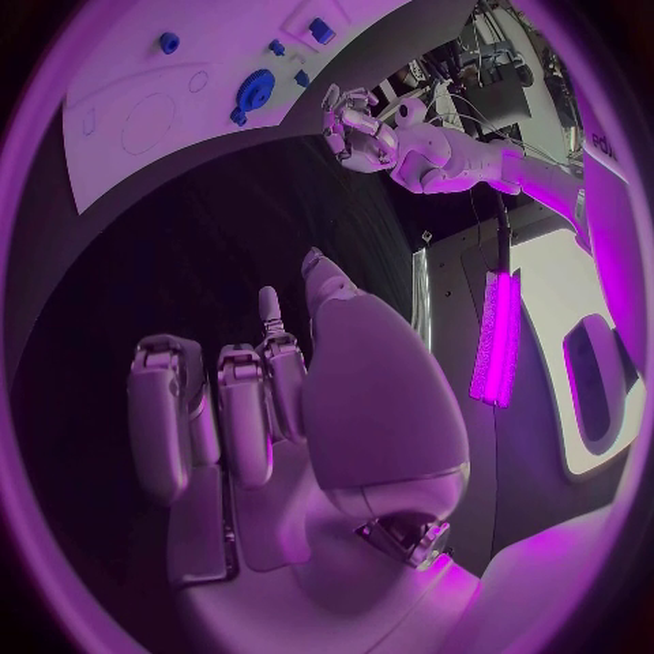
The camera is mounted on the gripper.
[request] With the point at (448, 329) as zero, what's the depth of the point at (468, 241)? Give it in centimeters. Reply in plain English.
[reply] Relative to the point at (448, 329), the point at (468, 241) is further back by 43cm.
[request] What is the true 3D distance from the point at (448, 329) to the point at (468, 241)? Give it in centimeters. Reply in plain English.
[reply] The 3D distance between the point at (448, 329) and the point at (468, 241) comes to 140cm.
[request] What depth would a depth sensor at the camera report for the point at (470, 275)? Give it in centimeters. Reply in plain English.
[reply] The distance from the camera to the point at (470, 275) is 183cm.
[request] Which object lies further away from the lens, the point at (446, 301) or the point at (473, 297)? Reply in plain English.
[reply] Out of the point at (446, 301) and the point at (473, 297), the one further from the camera is the point at (446, 301).
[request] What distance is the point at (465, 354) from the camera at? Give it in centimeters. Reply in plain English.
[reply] The point at (465, 354) appears at a camera distance of 143cm.
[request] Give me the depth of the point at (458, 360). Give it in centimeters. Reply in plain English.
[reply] The distance between the lens and the point at (458, 360) is 146cm.
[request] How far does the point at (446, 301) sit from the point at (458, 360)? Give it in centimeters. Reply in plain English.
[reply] A straight line from the point at (458, 360) to the point at (446, 301) would be 71cm long.
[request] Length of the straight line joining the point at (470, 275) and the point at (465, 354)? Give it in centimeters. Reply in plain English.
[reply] The point at (470, 275) and the point at (465, 354) sit about 97cm from each other.
